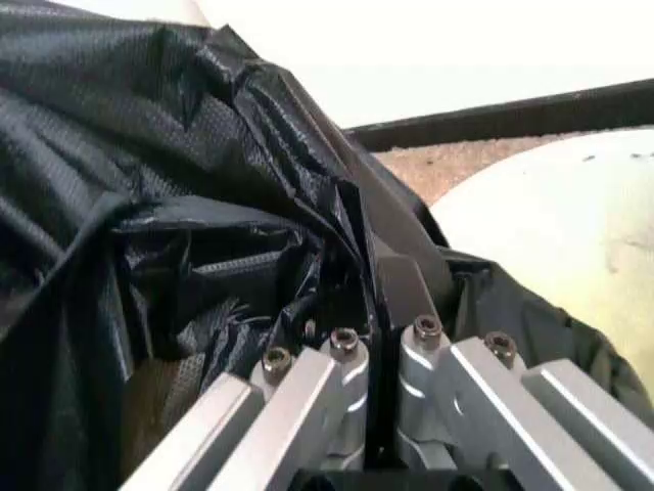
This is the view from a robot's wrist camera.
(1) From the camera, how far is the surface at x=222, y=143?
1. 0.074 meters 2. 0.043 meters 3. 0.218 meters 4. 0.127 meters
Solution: 4. 0.127 meters
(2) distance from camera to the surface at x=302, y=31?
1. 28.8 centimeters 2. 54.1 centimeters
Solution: 2. 54.1 centimeters
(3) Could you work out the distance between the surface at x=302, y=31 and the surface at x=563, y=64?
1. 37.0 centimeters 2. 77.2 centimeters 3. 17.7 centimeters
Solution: 1. 37.0 centimeters
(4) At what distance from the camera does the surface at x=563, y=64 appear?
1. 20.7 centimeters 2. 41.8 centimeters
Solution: 2. 41.8 centimeters
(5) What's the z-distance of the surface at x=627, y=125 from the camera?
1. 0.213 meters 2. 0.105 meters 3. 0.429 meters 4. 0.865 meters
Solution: 3. 0.429 meters
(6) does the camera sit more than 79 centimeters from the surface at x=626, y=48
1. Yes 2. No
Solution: 2. No
